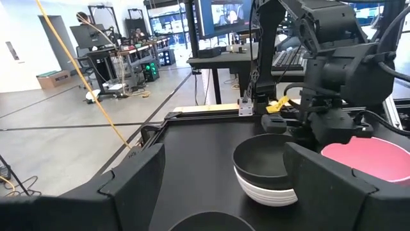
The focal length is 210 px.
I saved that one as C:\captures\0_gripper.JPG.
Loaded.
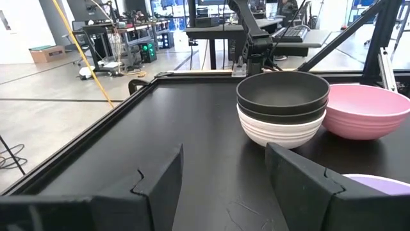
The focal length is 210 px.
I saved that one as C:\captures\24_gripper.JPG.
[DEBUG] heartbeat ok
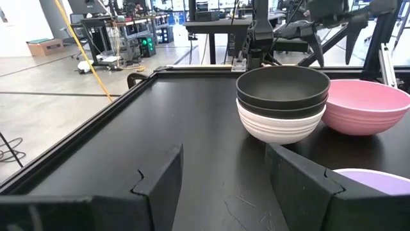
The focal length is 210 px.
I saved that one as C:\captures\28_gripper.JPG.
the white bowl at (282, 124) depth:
0.3 meters
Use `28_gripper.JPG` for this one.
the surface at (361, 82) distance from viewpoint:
0.4 meters
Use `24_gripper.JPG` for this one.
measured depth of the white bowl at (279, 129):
0.3 meters
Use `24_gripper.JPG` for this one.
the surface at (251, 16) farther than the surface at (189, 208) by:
0.4 meters
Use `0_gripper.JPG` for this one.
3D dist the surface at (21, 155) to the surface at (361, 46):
3.4 meters
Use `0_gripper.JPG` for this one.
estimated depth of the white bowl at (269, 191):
0.3 meters
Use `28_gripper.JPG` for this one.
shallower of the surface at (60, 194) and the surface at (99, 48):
the surface at (60, 194)
